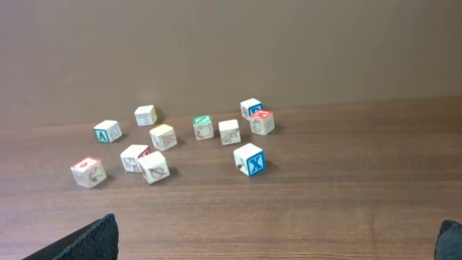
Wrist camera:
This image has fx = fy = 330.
So is the block at <250, 154> left of the fingers, or right of them? Tell me briefly. Left for the block at <250, 154>.
So is the cube at <134, 151> left of the fingers, or right of them? Tell me briefly. Left for the cube at <134, 151>.
In gripper-forward terms, how far away is the block at <250, 154> from the tips? Tell me briefly. Around 31.1 cm to go.
What is the projected distance from the fingertips to the cube at <134, 151> along the approach direction? Tell me briefly. Approximately 34.7 cm.
